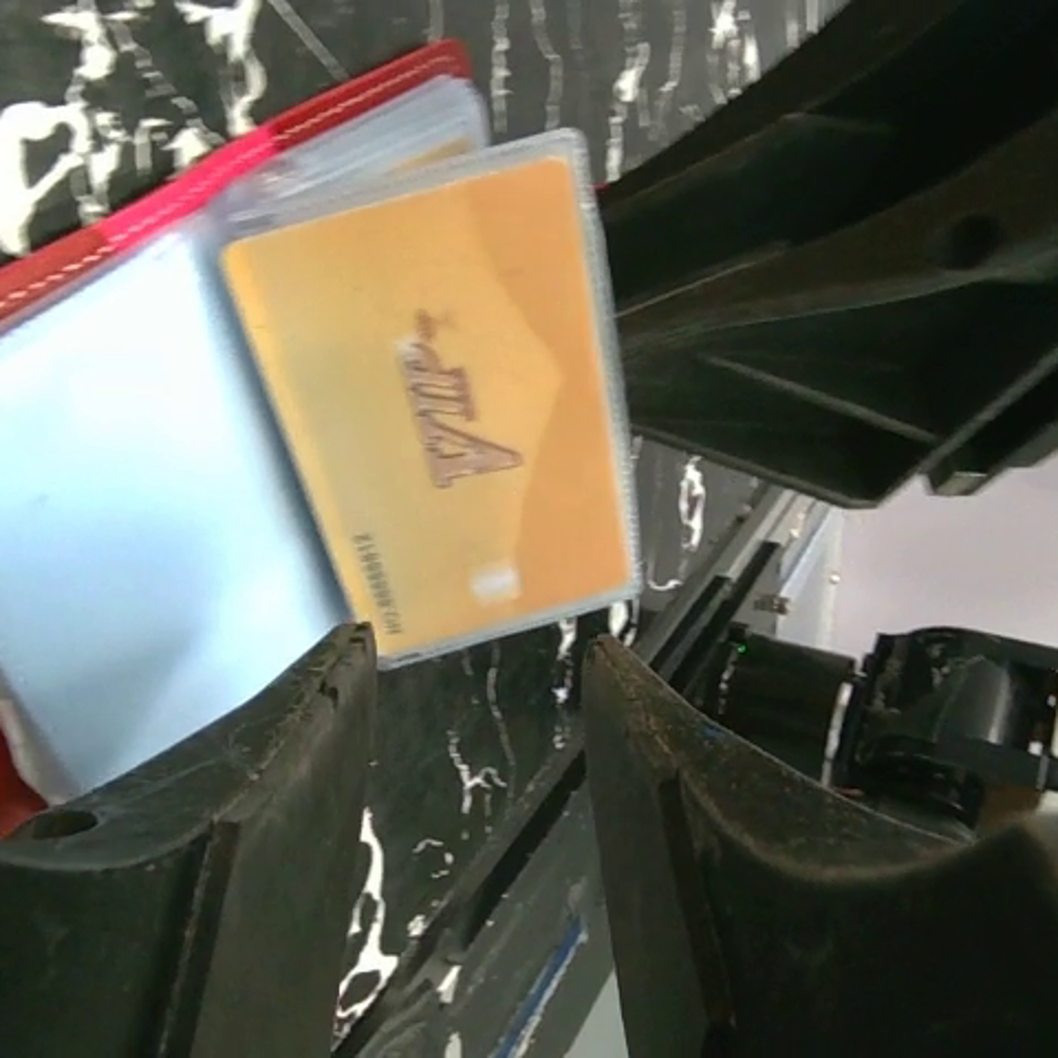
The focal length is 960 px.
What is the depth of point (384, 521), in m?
0.168
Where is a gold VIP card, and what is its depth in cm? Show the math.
Pixel: (419, 287)
Edge pixels: (290, 446), (616, 360)
Apparent size = sqrt((616 - 290)^2 + (446 - 360)^2) = 337 px
Actual size ≈ 5.6 cm
Distance from the camera = focal length * actual size / apparent size = 960 * 5.6 / 337 = 16.0 cm
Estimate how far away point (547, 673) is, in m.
0.304
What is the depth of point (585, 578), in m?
0.182
